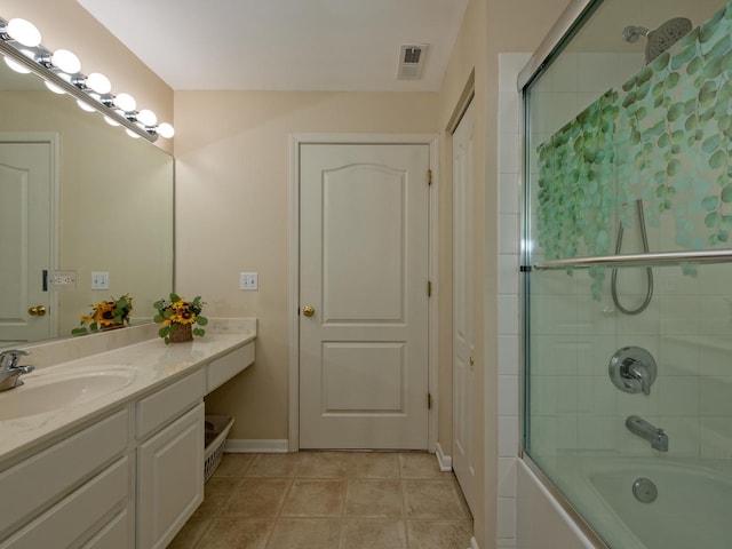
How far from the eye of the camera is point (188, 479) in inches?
62.3

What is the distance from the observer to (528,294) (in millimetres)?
1359

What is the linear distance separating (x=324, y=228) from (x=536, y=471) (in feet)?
5.71

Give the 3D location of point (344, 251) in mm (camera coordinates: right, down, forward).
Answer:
(-138, -153, 2436)

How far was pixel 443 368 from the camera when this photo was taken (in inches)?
91.8

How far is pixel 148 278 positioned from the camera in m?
2.21

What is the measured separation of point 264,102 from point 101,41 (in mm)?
880

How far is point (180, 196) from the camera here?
245 centimetres

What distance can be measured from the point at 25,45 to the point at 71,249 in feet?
2.61

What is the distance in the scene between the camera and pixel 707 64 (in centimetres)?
71

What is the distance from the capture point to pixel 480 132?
1476 mm

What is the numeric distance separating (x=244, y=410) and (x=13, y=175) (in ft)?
5.64

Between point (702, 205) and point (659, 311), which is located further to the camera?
point (659, 311)

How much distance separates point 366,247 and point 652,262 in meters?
1.72

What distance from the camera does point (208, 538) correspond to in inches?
65.8

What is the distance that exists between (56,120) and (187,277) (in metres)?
1.09

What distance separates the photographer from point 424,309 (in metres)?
2.43

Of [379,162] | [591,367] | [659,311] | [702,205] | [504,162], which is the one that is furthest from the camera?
[379,162]

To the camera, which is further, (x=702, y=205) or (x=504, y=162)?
(x=504, y=162)

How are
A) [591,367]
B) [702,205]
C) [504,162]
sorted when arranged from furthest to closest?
1. [504,162]
2. [591,367]
3. [702,205]

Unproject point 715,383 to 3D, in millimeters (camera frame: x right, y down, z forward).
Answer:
(835, 261, 894)

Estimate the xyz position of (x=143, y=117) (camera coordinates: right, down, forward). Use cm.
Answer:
(-123, -87, 207)

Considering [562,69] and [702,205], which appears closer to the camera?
[702,205]
